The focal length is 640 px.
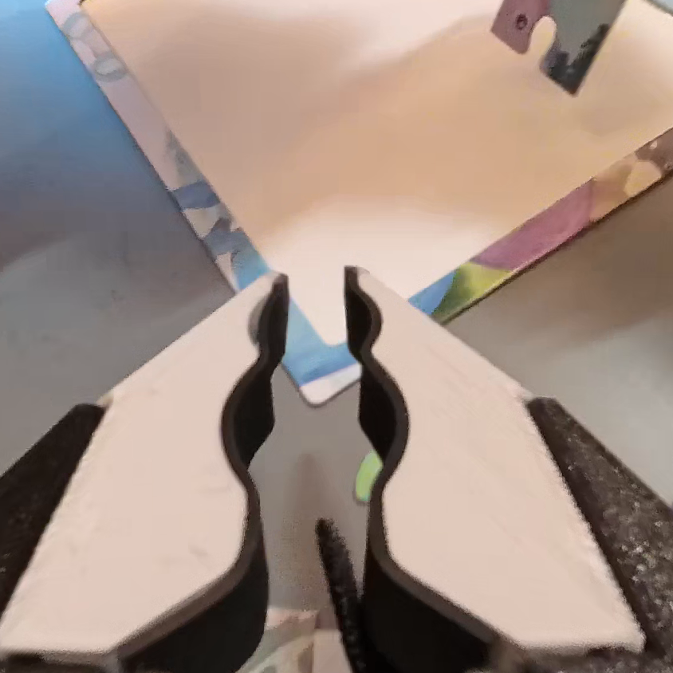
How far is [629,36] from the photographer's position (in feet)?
0.840

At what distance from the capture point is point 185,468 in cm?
8.3

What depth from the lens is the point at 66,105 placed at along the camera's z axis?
309 millimetres

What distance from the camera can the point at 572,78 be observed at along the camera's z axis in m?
0.220

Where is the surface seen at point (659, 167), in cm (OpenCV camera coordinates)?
(11.0, -5.7, 22.3)

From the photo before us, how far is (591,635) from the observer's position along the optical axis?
64mm

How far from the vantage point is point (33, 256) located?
0.264 m

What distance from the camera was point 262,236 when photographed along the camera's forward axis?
24.4cm

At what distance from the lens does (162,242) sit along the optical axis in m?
0.253

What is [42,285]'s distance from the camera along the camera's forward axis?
0.255 metres
